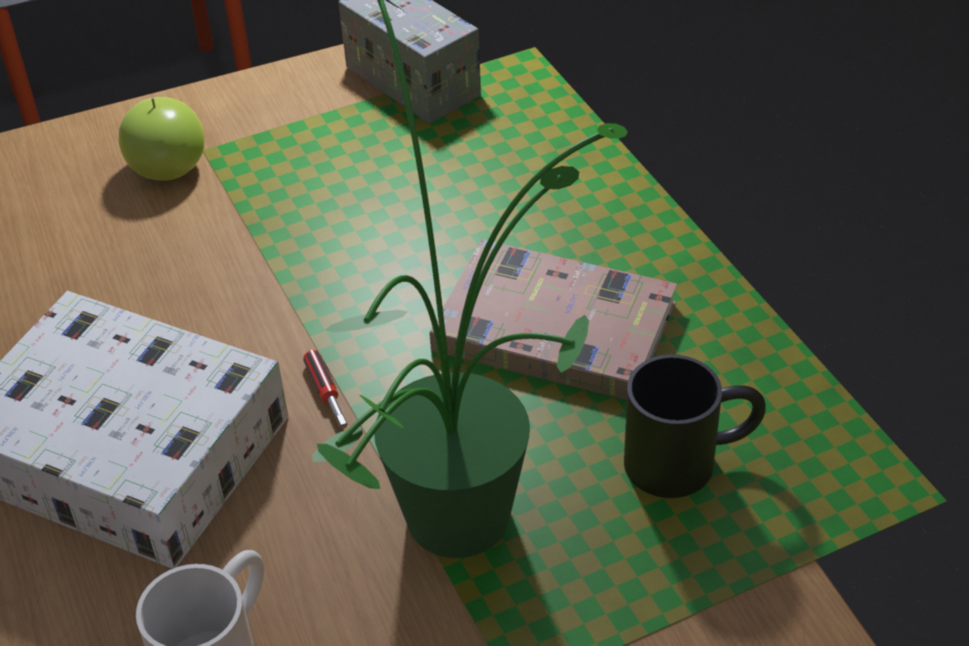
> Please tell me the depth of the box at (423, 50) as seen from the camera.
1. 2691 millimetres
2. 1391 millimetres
2
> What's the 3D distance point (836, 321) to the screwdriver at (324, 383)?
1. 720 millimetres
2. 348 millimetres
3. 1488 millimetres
3
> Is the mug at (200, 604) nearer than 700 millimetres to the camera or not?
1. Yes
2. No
2
